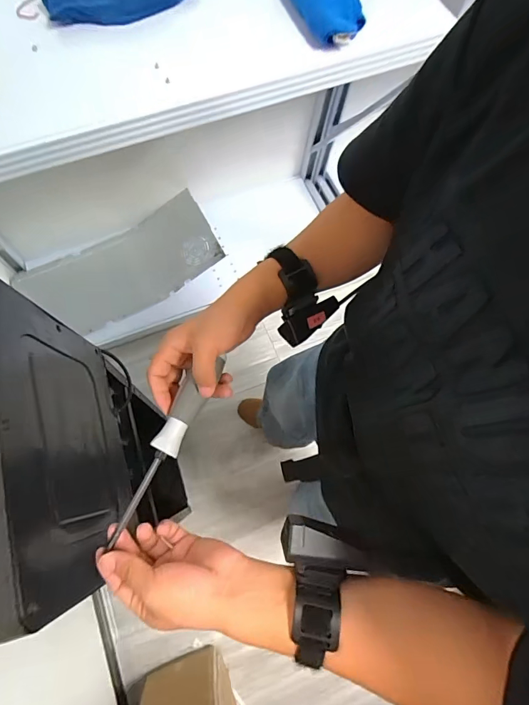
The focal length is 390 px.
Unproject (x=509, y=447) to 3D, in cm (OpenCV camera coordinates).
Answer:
(13.0, 5.0, 22.1)

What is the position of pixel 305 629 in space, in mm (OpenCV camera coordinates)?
(30, 206, 306)

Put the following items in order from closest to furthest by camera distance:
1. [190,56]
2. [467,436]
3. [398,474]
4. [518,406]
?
[518,406] < [467,436] < [398,474] < [190,56]

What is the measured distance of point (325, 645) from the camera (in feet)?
1.000

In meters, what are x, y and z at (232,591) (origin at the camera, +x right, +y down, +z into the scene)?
(-0.026, 0.189, 0.320)

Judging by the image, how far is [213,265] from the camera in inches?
52.76

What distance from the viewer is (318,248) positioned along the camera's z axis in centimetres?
41.7

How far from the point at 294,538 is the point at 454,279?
232 millimetres

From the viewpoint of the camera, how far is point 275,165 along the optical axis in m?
1.400

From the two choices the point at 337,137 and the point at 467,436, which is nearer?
the point at 467,436

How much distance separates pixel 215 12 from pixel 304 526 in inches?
36.05

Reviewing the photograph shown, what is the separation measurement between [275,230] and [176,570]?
151.7 cm

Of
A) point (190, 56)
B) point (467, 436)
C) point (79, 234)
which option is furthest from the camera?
point (79, 234)

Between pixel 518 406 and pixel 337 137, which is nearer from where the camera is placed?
pixel 518 406

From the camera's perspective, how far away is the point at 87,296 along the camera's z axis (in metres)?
1.311

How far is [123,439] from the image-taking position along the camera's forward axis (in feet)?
2.394

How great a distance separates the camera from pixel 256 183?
1433 mm

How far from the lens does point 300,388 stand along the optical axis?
662 millimetres

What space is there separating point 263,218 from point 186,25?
898 millimetres

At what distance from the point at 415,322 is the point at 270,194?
136.3 cm

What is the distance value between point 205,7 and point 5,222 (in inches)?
32.62

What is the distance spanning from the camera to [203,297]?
1363mm

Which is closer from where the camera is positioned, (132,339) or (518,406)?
(518,406)
